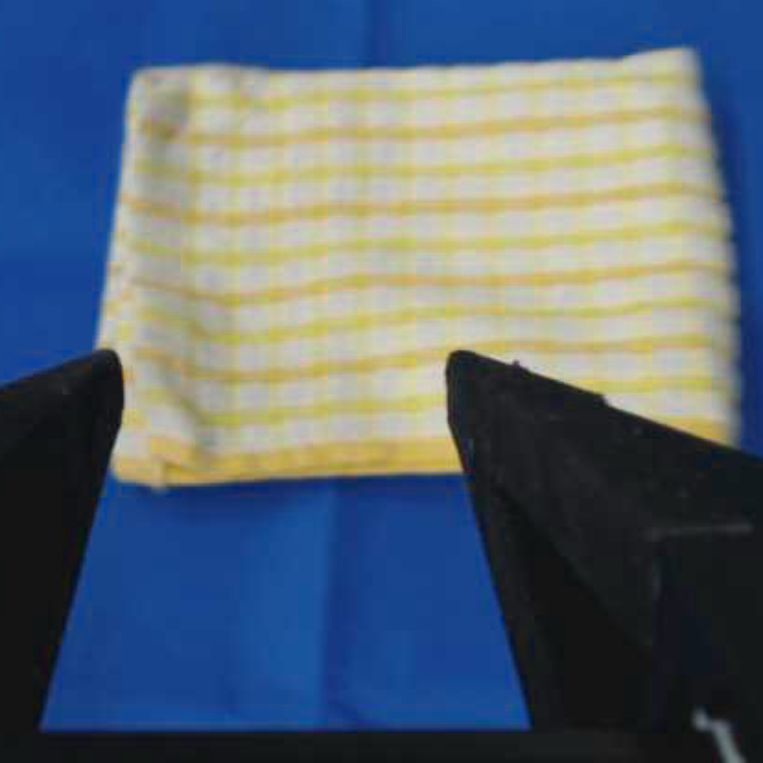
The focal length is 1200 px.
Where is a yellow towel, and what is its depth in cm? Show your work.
Location: (328, 229)
Edge pixels: (108, 279), (728, 249)
Span in the image = sqrt((728 - 108)^2 + (279 - 249)^2) = 621 px
Actual span: about 17.9 cm
Distance = focal length * actual span / span in the image = 1200 * 17.9 / 621 = 34.6 cm
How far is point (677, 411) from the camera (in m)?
0.320
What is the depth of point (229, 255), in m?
0.355
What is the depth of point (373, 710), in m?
0.298
